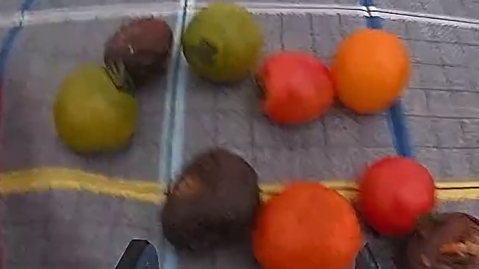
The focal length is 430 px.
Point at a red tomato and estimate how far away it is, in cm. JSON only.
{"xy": [393, 189], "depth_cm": 15.1}
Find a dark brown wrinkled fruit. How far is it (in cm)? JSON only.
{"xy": [211, 201], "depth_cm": 14.3}
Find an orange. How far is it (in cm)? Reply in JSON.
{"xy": [308, 230], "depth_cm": 14.0}
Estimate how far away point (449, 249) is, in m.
0.141
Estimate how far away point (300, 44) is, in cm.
21.7
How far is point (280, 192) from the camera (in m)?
0.149
